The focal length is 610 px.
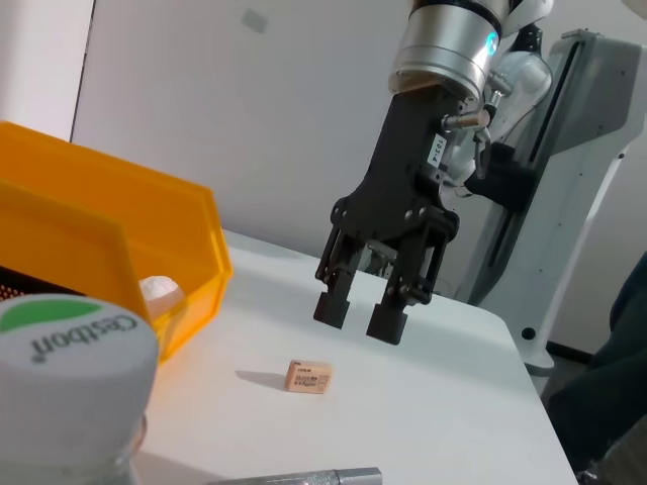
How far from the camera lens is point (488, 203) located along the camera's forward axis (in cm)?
230.0

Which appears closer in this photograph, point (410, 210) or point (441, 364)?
point (410, 210)

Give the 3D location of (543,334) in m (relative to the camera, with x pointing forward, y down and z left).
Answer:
(2.050, 0.299, -0.749)

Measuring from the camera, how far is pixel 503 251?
2017 millimetres

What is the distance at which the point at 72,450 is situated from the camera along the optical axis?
0.10 m

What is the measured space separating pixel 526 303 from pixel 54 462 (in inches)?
81.33

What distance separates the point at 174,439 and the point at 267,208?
0.49 m

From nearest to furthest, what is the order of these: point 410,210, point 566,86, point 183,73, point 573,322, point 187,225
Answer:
point 410,210 < point 187,225 < point 183,73 < point 566,86 < point 573,322

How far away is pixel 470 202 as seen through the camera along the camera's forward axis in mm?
2440

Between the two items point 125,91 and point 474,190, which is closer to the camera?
point 125,91

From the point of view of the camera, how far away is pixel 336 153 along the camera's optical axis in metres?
0.81

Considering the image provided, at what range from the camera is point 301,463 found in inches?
15.11

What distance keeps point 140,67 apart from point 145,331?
2.438 ft

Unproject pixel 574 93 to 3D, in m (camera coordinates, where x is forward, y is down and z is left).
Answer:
(1.878, -0.458, -0.779)

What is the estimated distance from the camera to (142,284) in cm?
45.3

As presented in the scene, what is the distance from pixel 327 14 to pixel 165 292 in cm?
45.8

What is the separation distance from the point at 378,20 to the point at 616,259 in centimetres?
243.1

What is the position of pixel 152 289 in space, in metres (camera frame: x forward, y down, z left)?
(0.451, 0.033, 0.120)

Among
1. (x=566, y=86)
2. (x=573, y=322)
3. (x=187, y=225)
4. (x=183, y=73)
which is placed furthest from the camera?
(x=573, y=322)

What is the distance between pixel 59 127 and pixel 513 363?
612mm

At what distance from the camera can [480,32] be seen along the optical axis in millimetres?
398

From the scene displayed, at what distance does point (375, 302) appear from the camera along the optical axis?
694mm
